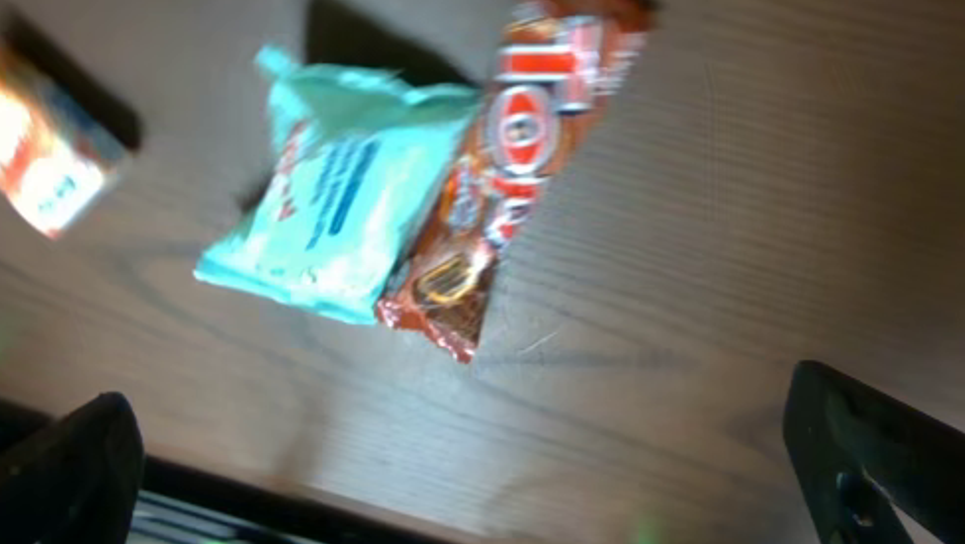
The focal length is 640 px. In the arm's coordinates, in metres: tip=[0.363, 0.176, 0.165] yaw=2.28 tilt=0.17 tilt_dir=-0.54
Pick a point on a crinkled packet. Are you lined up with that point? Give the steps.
Crinkled packet: at (578, 26)
Spot straight below the gripper: (516, 93)
Offset right in the image ~ 0.019 m
Offset up in the image ~ 0.024 m
Image right, in the arm's axes = (cos(yaw), sin(yaw)) = (cos(2.28), sin(2.28)) = (-0.651, 0.759)
Image up, in the arm's axes = (-sin(yaw), cos(yaw)) = (-0.759, -0.651)
Move = offset right * image right + offset up * image up = 0.019 * (-0.651, 0.759) + 0.024 * (-0.759, -0.651) = (-0.031, -0.001) m
New position = tip + move = (0.363, 0.176) + (-0.031, -0.001) = (0.332, 0.175) m
Length of the move = sqrt((-0.031)**2 + (-0.001)**2) = 0.031 m
Lined up (within 0.02 m)? 0.031 >= 0.02, so no
